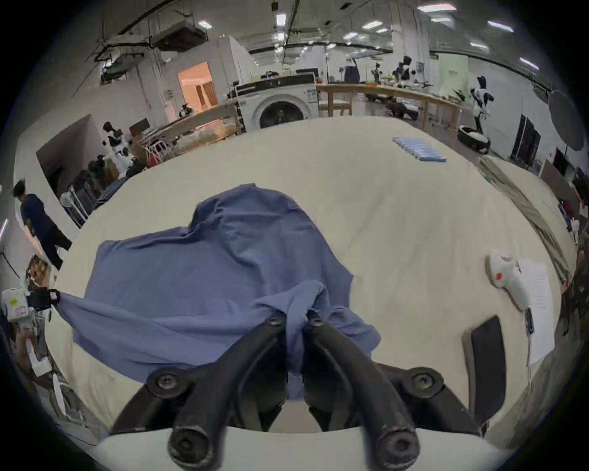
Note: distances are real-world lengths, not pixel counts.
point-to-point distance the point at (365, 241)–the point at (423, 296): 11.1 centimeters
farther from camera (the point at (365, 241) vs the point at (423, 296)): The point at (365, 241)
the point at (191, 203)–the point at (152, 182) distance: 41.2 centimeters
